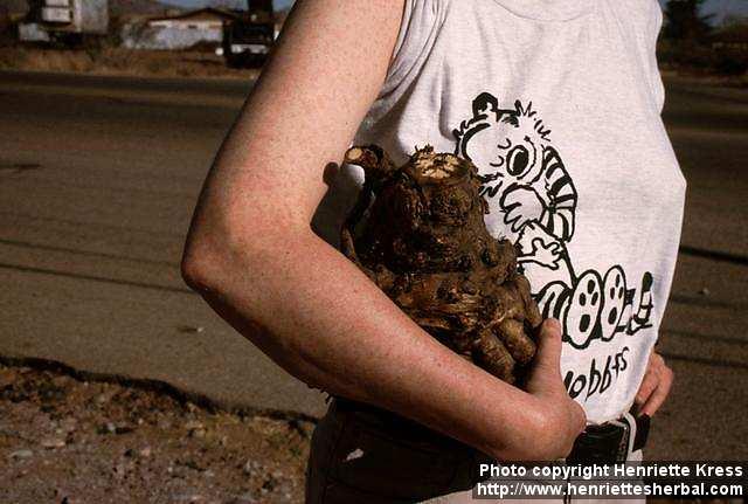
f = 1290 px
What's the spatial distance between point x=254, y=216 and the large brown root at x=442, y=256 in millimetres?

153 mm

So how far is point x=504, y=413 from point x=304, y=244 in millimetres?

179 mm

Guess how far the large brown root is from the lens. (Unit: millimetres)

941 mm

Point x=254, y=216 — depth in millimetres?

866 mm

